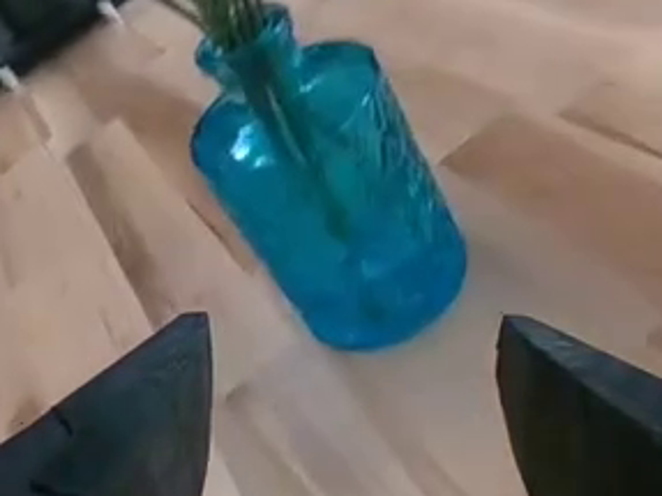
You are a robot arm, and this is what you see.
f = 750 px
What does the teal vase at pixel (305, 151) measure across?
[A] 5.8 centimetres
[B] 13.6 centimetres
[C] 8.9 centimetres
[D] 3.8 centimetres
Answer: A
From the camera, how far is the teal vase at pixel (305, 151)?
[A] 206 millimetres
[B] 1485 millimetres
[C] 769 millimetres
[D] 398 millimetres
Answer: A
